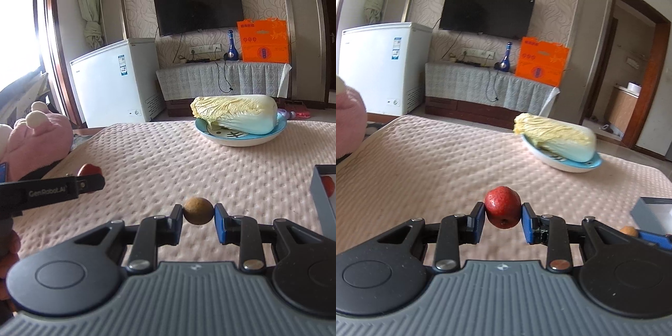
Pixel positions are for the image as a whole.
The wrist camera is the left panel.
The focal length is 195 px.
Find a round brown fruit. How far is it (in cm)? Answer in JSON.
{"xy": [198, 214], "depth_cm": 13.5}
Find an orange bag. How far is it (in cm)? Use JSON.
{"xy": [263, 41], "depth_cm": 130.2}
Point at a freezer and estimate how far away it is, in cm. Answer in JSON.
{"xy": [115, 79], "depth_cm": 160.3}
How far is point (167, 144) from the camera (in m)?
0.43
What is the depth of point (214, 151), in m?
0.38
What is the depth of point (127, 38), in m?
1.89
